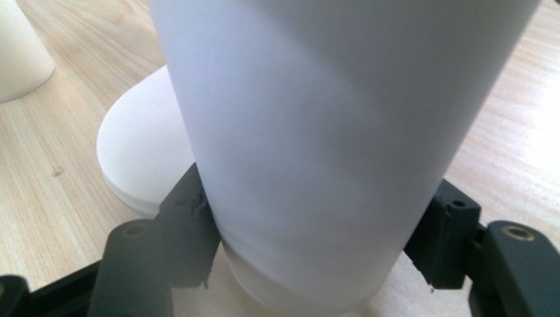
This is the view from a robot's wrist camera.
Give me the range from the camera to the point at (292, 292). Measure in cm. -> 7.8 cm.
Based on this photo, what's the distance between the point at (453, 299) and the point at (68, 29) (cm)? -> 31.9 cm.
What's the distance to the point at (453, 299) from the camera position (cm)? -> 10.9 cm.
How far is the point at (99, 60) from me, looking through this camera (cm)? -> 21.0 cm.
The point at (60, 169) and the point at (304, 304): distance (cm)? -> 14.7 cm.
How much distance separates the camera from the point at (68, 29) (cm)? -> 23.8 cm.
